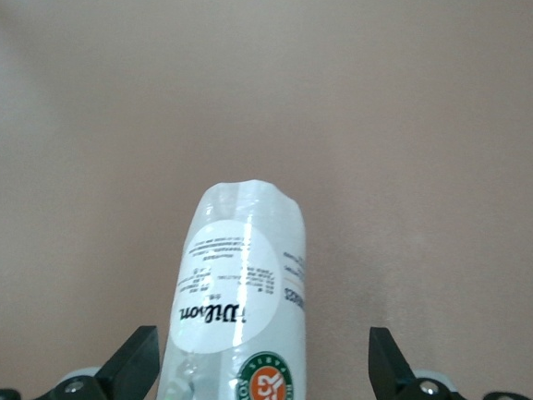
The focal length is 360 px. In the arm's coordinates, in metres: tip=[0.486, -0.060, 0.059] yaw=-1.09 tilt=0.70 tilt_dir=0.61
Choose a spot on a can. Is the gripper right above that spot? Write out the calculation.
Can: pixel (239, 310)
Going straight down, the gripper lands at: (265, 349)
Error right in the picture: about -0.013 m
Error up in the picture: about 0.018 m
Picture right, in the arm's axes = (cos(yaw), sin(yaw)) = (cos(-1.09), sin(-1.09)) = (0.462, -0.887)
Picture up, in the arm's axes = (-sin(yaw), cos(yaw)) = (0.887, 0.462)
Move = error right * picture right + error up * picture up = -0.013 * (0.462, -0.887) + 0.018 * (0.887, 0.462) = (0.010, 0.020) m
Target = tip + move = (0.486, -0.060) + (0.010, 0.020) = (0.496, -0.040) m
Distance to move = sqrt(0.010^2 + 0.020^2) = 0.022 m
Lined up (within 0.02 m)? 0.022 >= 0.02, so no
